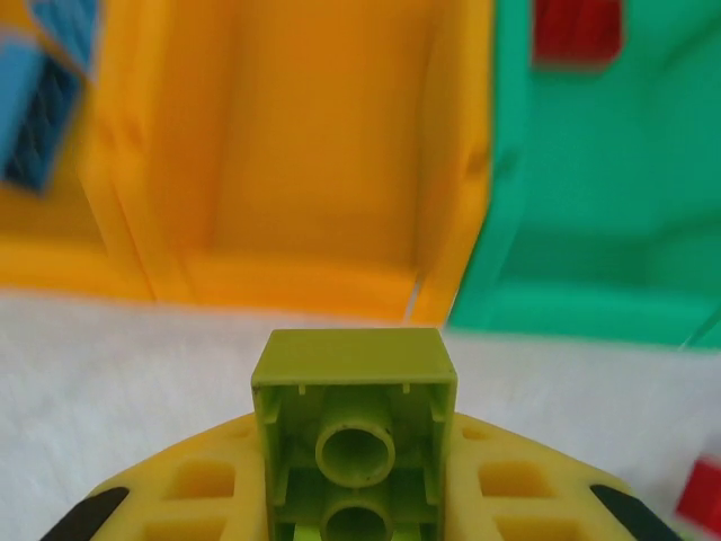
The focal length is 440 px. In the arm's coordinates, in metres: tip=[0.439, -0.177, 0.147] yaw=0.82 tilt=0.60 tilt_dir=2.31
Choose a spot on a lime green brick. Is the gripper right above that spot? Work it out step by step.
Lime green brick: at (355, 440)
Going straight down, the gripper lands at: (357, 439)
Offset right in the image ≈ -0.002 m
Offset up in the image ≈ 0.005 m
Image right, in the arm's axes = (cos(yaw), sin(yaw)) = (cos(0.82), sin(0.82)) = (0.682, 0.731)
Image up, in the arm's axes = (-sin(yaw), cos(yaw)) = (-0.731, 0.682)
Move = offset right · image right + offset up · image up = -0.002 · (0.682, 0.731) + 0.005 · (-0.731, 0.682) = (-0.005, 0.002) m
Goal = tip + move = (0.439, -0.177) + (-0.005, 0.002) = (0.434, -0.175) m
Length of the move = √((-0.005)² + 0.002²) = 0.005 m
Lined up (within 0.02 m)? 0.005 < 0.02, so yes
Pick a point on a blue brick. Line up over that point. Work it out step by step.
Blue brick: at (39, 124)
Going straight down, the gripper lands at: (357, 439)
Offset right in the image ≈ -0.139 m
Offset up in the image ≈ 0.120 m
Image right, in the arm's axes = (cos(yaw), sin(yaw)) = (cos(0.82), sin(0.82)) = (0.682, 0.731)
Image up, in the arm's axes = (-sin(yaw), cos(yaw)) = (-0.731, 0.682)
Move = offset right · image right + offset up · image up = -0.139 · (0.682, 0.731) + 0.120 · (-0.731, 0.682) = (-0.183, -0.020) m
Goal = tip + move = (0.439, -0.177) + (-0.183, -0.020) = (0.256, -0.197) m
Length of the move = √((-0.183)² + (-0.020)²) = 0.184 m
Lined up before the move (within 0.02 m)? 0.184 ≥ 0.02, so no
